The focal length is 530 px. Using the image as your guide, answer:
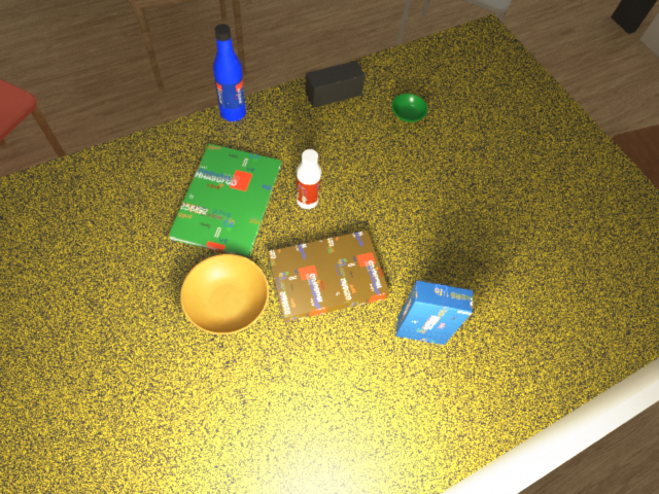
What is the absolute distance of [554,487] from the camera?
1738 millimetres

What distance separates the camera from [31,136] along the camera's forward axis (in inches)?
88.32

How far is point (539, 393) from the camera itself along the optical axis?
975 mm

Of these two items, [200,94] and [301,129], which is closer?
[301,129]

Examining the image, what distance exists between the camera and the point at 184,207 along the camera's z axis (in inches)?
43.05

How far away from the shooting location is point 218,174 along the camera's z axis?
113.8cm

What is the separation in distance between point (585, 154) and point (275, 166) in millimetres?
727

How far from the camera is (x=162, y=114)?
92.41 inches

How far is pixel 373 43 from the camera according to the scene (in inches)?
104.46

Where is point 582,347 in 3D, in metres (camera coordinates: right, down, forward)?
(0.487, 0.193, 1.024)

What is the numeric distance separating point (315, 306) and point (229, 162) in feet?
1.269

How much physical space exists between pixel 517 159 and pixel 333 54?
1.611 m

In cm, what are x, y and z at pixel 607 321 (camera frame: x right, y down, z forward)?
(55.0, 14.8, 105.3)

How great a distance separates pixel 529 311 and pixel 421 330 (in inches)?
9.78

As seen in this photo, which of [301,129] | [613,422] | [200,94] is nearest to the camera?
[613,422]

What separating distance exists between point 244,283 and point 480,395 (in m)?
0.486

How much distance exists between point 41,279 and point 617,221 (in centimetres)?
119.6

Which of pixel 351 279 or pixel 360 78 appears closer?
pixel 351 279

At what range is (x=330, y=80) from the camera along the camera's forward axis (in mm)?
1216

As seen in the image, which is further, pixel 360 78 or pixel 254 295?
pixel 360 78

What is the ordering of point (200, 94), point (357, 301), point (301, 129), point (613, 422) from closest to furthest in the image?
1. point (613, 422)
2. point (357, 301)
3. point (301, 129)
4. point (200, 94)

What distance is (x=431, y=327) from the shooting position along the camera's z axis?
939mm

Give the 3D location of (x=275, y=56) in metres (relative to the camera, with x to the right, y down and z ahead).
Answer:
(-0.261, -0.922, 2.565)
